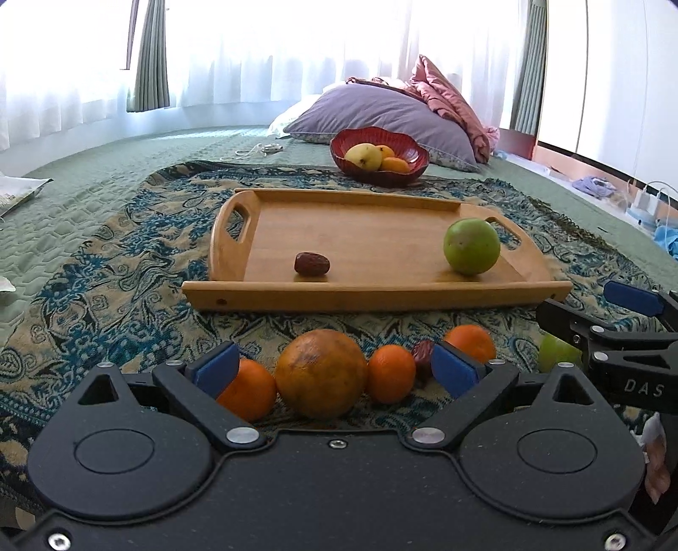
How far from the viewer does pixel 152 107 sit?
1.312m

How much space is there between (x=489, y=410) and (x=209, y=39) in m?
1.907

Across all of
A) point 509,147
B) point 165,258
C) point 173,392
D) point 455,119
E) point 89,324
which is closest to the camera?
point 173,392

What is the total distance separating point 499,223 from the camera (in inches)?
15.58

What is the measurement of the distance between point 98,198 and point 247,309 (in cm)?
47.2

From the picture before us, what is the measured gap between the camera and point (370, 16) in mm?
1286

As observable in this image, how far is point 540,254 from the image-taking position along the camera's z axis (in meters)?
0.310

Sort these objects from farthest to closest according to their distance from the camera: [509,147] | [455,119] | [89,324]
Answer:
[509,147], [455,119], [89,324]

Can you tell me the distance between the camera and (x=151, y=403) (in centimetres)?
8.3

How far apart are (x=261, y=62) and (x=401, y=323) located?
1.696m

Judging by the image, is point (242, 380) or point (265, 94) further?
point (265, 94)

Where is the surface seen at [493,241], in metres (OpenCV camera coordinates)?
(0.153, -0.025, 0.282)

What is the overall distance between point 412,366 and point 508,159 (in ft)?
5.213

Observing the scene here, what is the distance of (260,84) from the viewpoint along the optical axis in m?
1.472

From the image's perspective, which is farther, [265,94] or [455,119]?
[265,94]

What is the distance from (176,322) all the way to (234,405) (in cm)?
10.0

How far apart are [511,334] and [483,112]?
5.888 ft

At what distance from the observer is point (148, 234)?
1.102ft

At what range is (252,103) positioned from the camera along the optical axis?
1.534 meters

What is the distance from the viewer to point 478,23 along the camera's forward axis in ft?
4.226

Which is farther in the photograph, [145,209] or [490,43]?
[490,43]

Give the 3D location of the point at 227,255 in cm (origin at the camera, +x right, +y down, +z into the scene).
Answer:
(-9.6, -1.0, 26.6)

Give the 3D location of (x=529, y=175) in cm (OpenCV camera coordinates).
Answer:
(73.5, -35.3, 101.7)
